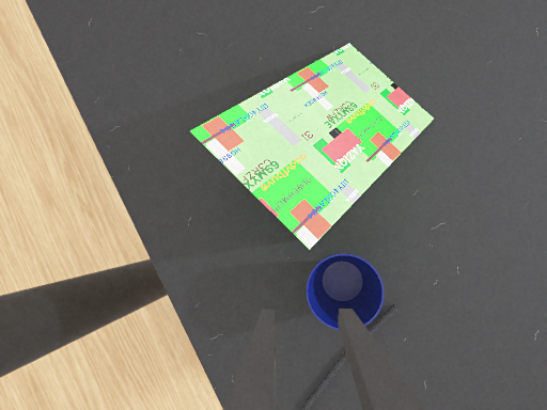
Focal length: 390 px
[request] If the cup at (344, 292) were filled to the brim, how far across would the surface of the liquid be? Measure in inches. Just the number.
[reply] 2.3
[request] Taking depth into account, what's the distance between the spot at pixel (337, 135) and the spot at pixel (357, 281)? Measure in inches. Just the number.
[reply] 5.6
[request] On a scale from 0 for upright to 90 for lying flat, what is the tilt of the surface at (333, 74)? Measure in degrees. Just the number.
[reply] 48
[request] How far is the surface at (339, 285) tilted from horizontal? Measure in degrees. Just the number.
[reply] 0
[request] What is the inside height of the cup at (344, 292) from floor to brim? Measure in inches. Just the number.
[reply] 2.1
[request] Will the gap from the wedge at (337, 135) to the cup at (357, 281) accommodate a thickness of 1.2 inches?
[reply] No.
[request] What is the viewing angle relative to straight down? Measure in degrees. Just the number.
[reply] 8
